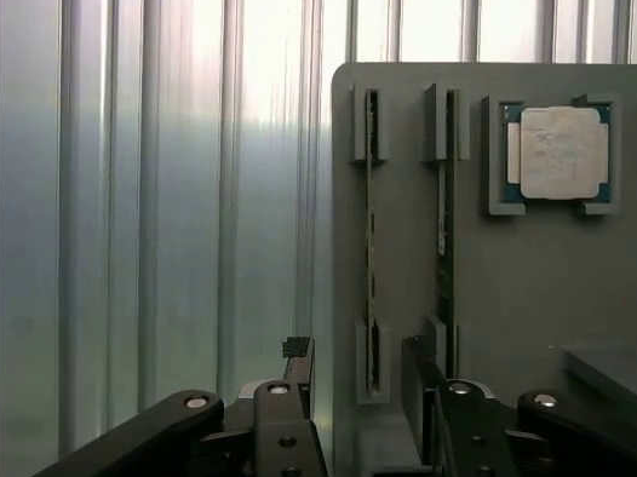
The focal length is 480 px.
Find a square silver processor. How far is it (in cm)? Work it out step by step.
Location: (562, 145)
Opposite edges: (509, 153), (607, 153)
Span in the image = 607 − 509 = 98 px
Actual span ≈ 4.8 cm
Depth = focal length × actual span / span in the image = 480 × 4.8 / 98 = 23.5 cm
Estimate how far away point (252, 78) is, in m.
0.238
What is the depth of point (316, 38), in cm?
24.0
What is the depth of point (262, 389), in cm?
11.0
